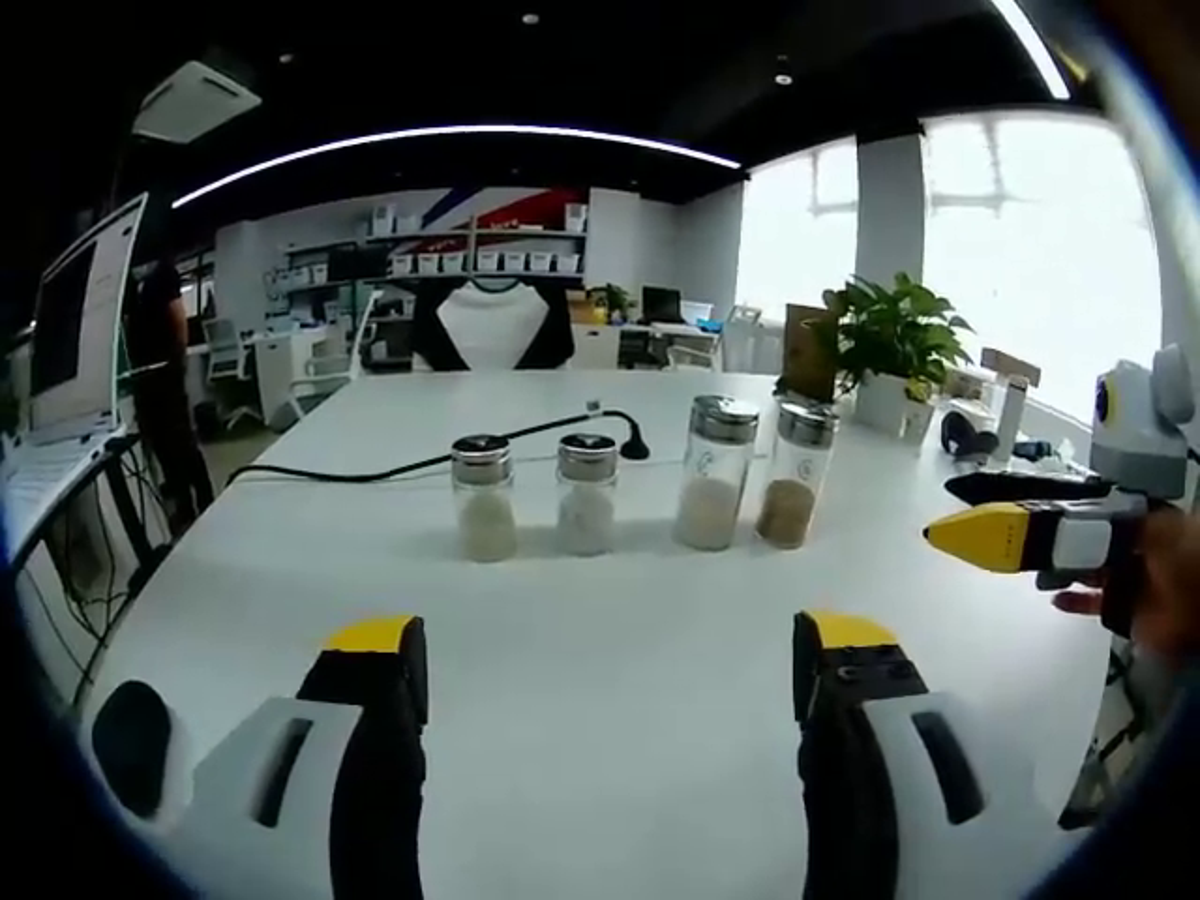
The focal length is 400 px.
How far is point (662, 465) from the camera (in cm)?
48.4
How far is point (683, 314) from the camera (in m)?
3.374
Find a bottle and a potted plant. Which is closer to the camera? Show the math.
Bottle: at (722, 430), depth ~ 28.5 cm
Potted plant: at (893, 338), depth ~ 67.1 cm
Comparison: 28.5 < 67.1
Closer to the camera: bottle
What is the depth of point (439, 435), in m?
0.520
